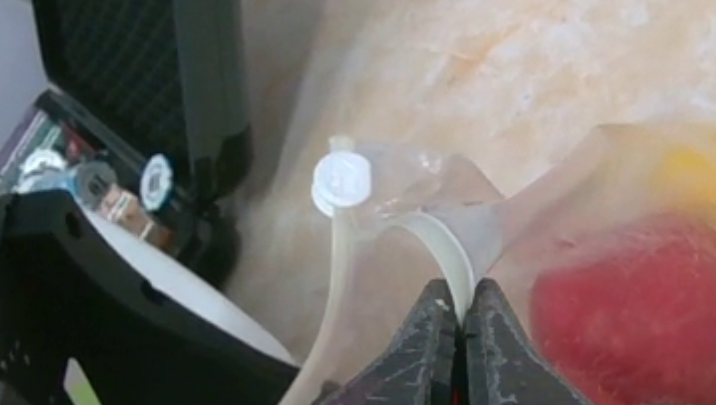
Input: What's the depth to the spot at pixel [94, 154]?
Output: The camera is 0.722 m from the spot at pixel [94, 154].
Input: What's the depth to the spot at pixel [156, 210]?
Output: The camera is 0.641 m from the spot at pixel [156, 210].
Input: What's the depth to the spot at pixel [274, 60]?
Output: The camera is 0.713 m from the spot at pixel [274, 60].
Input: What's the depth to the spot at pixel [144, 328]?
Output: The camera is 0.257 m from the spot at pixel [144, 328].
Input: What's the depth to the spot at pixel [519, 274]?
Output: The camera is 0.255 m from the spot at pixel [519, 274].
